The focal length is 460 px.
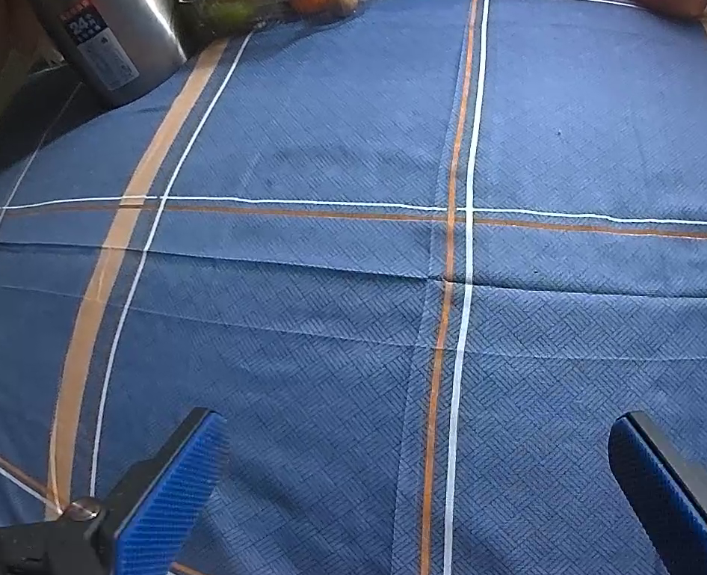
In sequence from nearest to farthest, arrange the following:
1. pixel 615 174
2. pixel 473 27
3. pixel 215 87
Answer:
1. pixel 615 174
2. pixel 473 27
3. pixel 215 87

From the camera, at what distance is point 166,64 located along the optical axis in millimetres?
354

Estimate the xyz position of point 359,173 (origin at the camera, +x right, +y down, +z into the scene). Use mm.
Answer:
(3, -66, 261)

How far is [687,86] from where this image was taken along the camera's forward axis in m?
0.233

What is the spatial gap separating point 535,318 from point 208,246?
7.36 inches

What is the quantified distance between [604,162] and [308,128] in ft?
0.609

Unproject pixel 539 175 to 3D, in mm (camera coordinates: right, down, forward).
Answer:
(101, -62, 233)

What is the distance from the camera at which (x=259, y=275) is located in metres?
0.247

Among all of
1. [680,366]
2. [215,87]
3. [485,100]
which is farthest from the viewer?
[215,87]

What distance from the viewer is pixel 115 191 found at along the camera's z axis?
1.026 ft

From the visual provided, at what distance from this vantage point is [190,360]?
0.775ft

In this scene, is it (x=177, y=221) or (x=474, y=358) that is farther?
(x=177, y=221)

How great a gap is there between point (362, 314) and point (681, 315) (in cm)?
16.0

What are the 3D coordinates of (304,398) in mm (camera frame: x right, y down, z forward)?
(-24, 52, 213)

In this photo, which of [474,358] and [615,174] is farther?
[615,174]

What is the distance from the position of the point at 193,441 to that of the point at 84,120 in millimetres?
411

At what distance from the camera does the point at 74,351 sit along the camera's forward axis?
26.0 cm

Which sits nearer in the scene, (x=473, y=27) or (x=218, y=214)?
(x=218, y=214)

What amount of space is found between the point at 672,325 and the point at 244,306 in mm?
219

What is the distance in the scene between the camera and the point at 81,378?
0.821 ft

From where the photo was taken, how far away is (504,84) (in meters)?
0.266

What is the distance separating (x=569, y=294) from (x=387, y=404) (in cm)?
10.0

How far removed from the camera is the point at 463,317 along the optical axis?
211 millimetres
